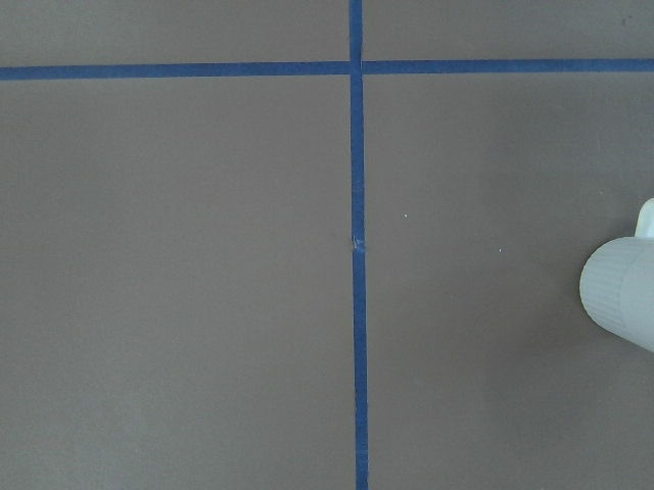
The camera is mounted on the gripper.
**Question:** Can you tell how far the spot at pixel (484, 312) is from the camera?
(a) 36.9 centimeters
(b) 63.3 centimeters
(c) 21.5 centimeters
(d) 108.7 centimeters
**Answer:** (a)

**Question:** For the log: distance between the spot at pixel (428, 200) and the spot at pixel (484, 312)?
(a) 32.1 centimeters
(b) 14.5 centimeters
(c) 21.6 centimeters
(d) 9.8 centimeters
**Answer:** (d)

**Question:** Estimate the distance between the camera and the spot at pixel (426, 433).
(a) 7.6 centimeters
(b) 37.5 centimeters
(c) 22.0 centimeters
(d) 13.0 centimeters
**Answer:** (b)

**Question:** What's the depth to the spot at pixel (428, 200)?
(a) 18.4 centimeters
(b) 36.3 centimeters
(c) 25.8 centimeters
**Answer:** (b)

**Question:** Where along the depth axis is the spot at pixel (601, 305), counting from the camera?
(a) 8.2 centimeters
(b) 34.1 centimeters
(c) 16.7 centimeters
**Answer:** (b)

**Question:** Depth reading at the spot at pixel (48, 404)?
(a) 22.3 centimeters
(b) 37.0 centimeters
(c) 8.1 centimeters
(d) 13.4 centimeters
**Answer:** (b)

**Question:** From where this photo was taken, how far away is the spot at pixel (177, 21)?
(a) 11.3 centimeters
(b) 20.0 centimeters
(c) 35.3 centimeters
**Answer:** (c)

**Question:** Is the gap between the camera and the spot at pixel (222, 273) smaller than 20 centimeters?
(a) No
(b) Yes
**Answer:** (a)

